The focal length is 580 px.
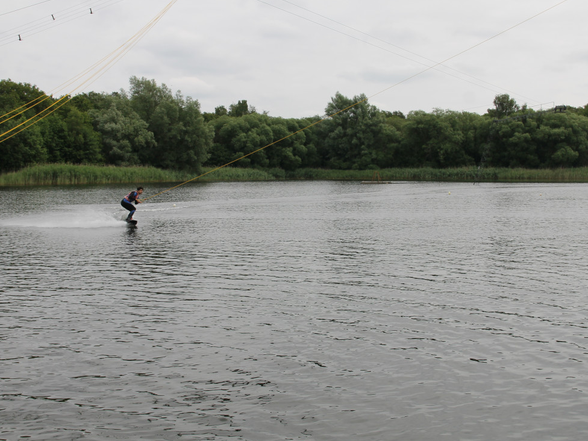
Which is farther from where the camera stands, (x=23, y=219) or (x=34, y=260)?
(x=23, y=219)

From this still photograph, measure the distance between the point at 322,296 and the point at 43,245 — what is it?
1358 centimetres

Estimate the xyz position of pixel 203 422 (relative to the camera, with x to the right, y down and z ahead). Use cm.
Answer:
(-111, 247, 716)

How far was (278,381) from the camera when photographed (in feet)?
27.6

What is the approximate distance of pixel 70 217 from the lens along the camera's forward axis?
32.6 metres

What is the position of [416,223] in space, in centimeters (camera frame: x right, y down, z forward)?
(640, 17, 3049)

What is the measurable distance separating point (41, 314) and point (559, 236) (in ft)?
68.1

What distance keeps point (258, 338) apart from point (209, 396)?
259cm

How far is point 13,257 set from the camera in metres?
19.7

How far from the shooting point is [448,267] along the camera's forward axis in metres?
17.5

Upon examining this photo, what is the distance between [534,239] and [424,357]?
16.5 m

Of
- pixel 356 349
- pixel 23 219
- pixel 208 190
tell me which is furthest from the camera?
pixel 208 190

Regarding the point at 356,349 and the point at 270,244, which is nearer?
the point at 356,349

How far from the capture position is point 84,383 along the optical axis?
8.36 meters

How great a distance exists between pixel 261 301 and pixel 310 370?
4575 millimetres

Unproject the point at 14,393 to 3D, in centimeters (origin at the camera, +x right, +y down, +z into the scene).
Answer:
(-382, 237, 800)

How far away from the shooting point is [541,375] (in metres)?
8.62

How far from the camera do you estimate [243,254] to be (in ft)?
66.4

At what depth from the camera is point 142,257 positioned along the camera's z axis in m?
19.7

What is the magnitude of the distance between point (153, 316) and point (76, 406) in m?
4.42

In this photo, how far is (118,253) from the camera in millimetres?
20695

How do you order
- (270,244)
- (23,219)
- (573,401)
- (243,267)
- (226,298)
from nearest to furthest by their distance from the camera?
1. (573,401)
2. (226,298)
3. (243,267)
4. (270,244)
5. (23,219)

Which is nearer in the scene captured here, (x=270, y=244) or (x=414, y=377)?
(x=414, y=377)
